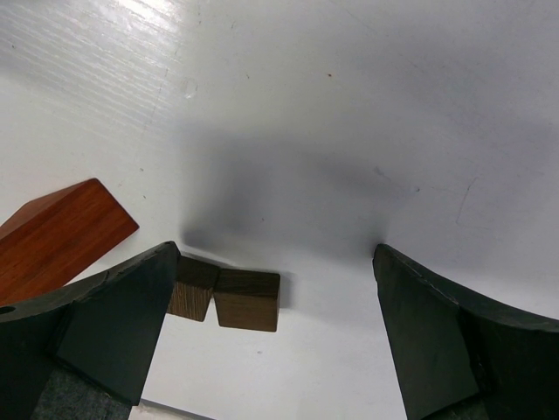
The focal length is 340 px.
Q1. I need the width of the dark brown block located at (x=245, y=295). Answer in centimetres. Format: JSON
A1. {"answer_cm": 2.9}

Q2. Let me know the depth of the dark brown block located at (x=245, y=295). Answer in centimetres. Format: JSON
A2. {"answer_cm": 15.7}

